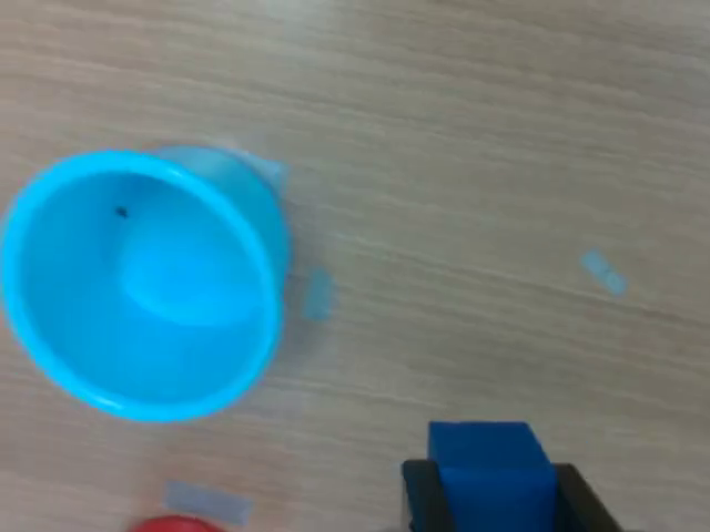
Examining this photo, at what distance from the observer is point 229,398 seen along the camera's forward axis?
0.247 metres

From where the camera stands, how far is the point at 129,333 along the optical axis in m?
0.289

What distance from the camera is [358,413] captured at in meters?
0.330

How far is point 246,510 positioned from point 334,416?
0.074 metres

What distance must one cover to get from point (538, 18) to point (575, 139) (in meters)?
0.050

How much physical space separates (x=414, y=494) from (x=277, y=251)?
0.469ft

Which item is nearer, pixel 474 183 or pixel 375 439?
pixel 474 183

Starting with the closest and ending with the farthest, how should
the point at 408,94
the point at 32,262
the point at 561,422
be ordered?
the point at 32,262
the point at 408,94
the point at 561,422

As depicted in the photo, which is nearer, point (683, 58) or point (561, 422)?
point (683, 58)

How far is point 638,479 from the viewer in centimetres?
32.9

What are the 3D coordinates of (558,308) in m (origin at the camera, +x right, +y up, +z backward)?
(0.091, -0.018, -0.303)

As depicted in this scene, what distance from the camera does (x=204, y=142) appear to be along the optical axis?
0.291 meters

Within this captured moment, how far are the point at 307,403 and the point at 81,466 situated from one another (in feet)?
0.412

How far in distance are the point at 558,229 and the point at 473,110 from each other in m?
0.063

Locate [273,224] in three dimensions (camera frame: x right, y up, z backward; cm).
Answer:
(-3.2, 1.8, -27.3)

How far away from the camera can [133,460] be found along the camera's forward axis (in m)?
0.350

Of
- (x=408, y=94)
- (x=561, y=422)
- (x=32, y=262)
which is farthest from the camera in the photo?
(x=561, y=422)

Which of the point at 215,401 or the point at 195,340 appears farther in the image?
the point at 195,340

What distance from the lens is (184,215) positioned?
297 millimetres

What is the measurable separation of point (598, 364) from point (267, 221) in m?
0.164

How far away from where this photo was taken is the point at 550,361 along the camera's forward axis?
0.312 meters

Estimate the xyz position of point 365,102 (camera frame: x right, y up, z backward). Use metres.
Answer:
(0.005, 0.068, -0.280)

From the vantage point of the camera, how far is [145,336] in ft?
0.960
